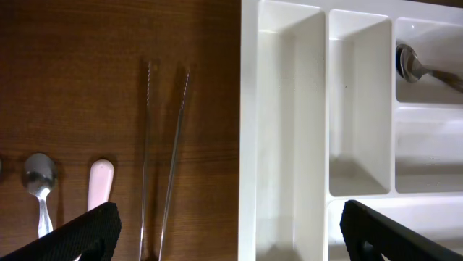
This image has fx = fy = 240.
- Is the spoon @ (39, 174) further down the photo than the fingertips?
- no
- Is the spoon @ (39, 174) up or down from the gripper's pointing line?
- down
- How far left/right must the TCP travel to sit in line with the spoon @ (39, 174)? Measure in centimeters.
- 19.0 centimeters to the left
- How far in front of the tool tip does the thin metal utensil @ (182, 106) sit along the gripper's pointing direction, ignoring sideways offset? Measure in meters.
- 0.176 meters
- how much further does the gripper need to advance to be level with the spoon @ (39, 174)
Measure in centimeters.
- 11.7 centimeters
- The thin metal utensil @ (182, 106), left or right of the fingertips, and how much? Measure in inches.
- 2.1 inches to the left
